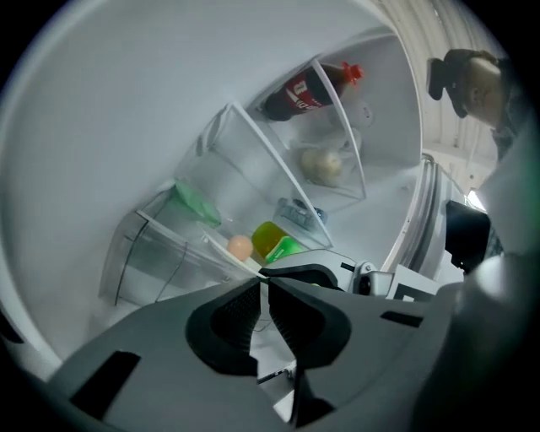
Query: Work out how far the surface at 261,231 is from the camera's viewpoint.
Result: Depth: 43.5cm.
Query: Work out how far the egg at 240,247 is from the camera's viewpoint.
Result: Depth: 18.0cm.
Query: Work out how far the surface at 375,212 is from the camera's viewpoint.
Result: Depth: 31.2cm.
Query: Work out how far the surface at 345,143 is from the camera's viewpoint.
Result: Depth: 37.4cm.
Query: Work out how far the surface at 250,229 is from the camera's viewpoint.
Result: Depth: 49.9cm.
